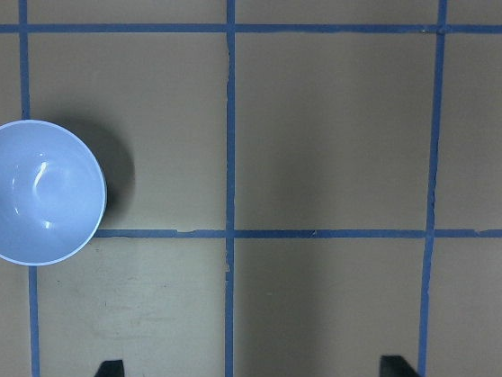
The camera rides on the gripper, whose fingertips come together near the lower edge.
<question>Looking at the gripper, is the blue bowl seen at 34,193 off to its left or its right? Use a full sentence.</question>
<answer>The lateral correction needed for the blue bowl seen at 34,193 is to the left.</answer>
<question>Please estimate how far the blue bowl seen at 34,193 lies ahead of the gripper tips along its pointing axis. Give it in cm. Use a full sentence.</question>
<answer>The forward offset of the blue bowl seen at 34,193 from the gripper's fingertips along the tool axis is 33.0 centimetres.</answer>
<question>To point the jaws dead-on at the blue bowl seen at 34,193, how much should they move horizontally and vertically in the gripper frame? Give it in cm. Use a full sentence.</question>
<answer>The in-plane displacement from the gripper axis to the blue bowl seen at 34,193 amounts to 22.4 centimetres to the left and 5.0 centimetres up.</answer>
